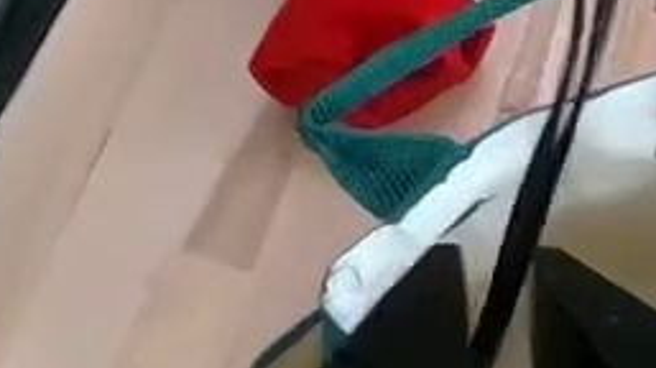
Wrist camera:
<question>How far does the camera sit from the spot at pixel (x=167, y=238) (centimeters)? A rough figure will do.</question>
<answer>36 centimeters.</answer>
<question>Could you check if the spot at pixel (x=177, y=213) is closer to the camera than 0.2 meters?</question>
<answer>No.</answer>
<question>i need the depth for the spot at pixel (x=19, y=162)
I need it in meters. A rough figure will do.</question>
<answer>0.38 meters.</answer>
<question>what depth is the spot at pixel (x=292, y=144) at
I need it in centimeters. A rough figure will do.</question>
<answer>37 centimeters.</answer>
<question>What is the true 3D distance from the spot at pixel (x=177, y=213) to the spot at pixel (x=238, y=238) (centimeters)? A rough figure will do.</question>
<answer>3 centimeters.</answer>
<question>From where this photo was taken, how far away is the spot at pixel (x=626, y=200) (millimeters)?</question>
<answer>240 millimeters.</answer>
